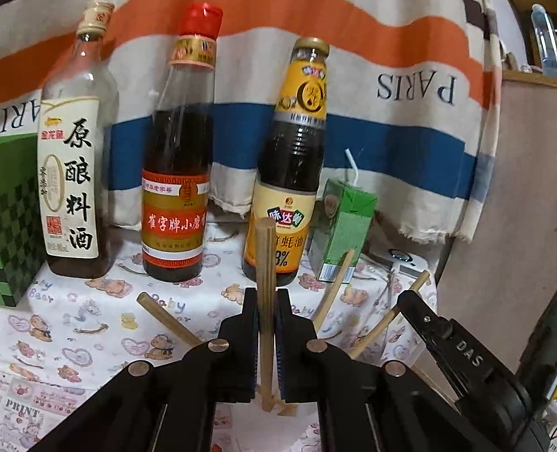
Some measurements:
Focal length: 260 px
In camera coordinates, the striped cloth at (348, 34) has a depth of 220 millimeters.
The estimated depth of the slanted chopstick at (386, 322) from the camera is 195 millimeters.
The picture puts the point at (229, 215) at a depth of 319 millimeters.
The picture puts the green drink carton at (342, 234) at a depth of 266 millimeters.
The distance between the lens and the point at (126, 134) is 190 millimeters.
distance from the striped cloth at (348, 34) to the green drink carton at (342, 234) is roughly 227 millimeters
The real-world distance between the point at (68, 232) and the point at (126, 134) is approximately 103 millimeters.
